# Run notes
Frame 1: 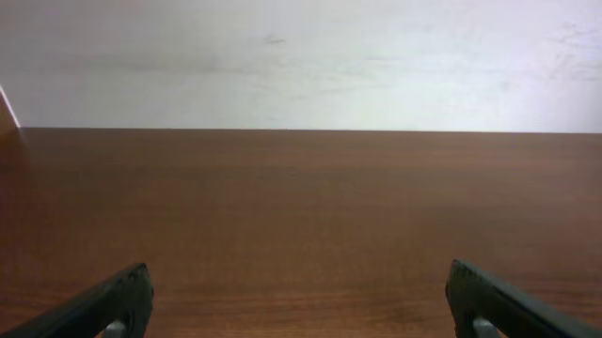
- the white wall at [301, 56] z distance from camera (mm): 563
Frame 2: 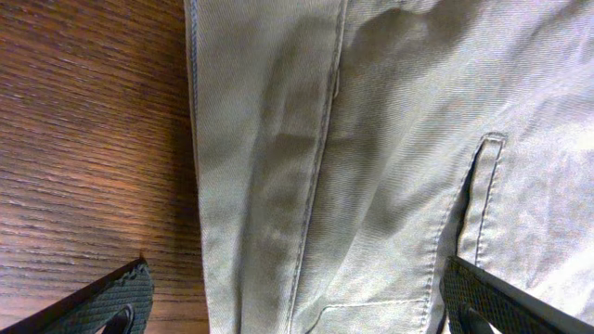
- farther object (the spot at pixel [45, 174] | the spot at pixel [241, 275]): spot at pixel [241, 275]
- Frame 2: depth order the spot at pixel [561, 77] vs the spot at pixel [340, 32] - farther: spot at pixel [561, 77]
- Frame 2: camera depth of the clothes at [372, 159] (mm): 110
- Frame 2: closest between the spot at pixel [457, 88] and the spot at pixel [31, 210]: spot at pixel [31, 210]
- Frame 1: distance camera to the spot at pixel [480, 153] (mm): 560
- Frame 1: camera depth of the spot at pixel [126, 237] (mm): 350
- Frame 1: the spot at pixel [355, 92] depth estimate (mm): 598
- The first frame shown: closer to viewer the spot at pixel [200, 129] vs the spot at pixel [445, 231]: spot at pixel [445, 231]
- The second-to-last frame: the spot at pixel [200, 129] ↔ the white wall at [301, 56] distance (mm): 251
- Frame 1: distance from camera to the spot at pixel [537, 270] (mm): 320
